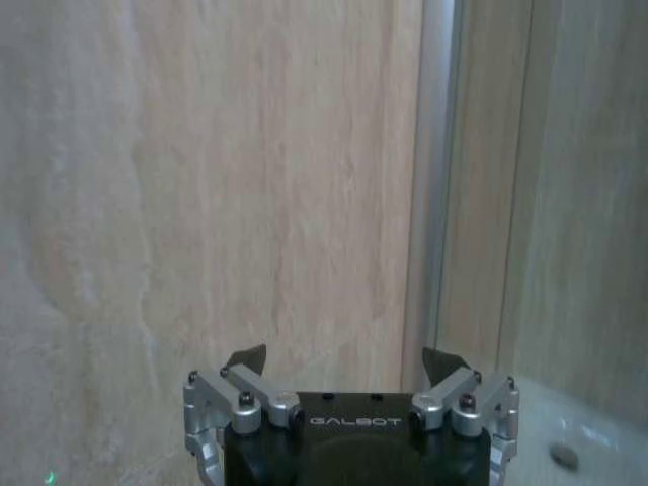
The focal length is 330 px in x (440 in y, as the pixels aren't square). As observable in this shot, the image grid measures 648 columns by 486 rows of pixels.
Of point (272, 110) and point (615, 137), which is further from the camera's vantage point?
point (615, 137)

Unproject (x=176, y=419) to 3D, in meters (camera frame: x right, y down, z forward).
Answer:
(-0.124, 0.107, 0.270)

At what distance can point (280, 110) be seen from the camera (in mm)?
299

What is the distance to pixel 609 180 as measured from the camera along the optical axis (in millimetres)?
977

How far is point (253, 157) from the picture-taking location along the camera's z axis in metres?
0.286

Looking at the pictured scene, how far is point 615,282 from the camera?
103.1 centimetres

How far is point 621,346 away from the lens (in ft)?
3.410

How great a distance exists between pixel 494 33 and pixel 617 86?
71.7cm

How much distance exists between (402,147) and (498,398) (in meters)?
0.350

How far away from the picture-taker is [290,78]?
30.2cm

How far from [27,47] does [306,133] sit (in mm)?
203

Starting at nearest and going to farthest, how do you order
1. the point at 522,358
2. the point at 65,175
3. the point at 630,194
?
the point at 65,175 → the point at 630,194 → the point at 522,358

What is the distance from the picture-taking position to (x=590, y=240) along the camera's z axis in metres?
1.033

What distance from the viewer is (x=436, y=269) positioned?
0.496 meters

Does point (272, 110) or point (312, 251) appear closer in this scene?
point (272, 110)

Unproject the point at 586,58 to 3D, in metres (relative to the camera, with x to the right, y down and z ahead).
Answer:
(0.716, -0.389, 0.910)

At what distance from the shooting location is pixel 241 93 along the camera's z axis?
0.270 metres

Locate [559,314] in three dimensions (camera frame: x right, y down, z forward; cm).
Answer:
(80.6, 17.9, 114.3)

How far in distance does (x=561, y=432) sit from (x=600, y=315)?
13.15 inches

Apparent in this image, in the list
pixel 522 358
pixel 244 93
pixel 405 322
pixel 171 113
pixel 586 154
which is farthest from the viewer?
pixel 522 358

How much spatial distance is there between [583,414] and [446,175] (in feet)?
3.637

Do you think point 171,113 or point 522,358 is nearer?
point 171,113

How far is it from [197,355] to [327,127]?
207mm
